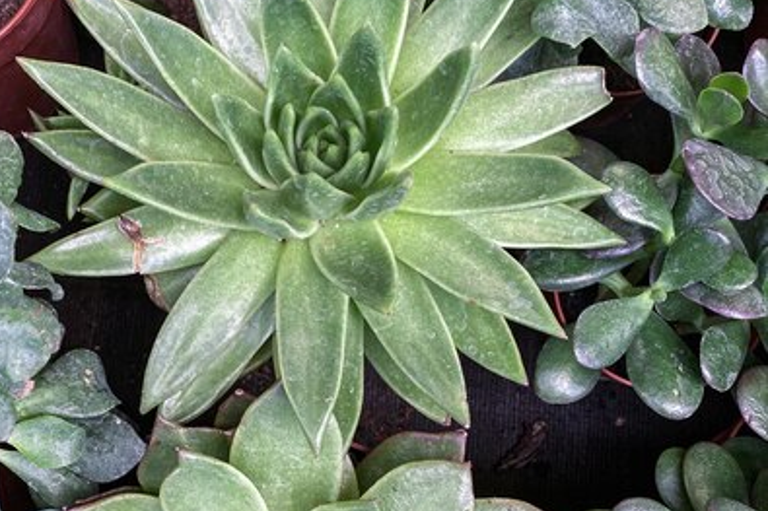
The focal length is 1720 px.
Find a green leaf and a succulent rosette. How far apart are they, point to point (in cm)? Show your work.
Green leaf: at (129, 115), depth ~ 46.8 cm
Succulent rosette: at (323, 162), depth ~ 46.0 cm
Gap in the image plane ~ 5.5 cm
Depth gap = 46.8 - 46.0 = 0.8 cm
Distance = sqrt(gap in the image plane**2 + depth gap**2) = sqrt(5.5**2 + 0.8**2) = 5.6 cm
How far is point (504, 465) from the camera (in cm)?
57.7
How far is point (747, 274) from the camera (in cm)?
47.9
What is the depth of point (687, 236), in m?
0.485
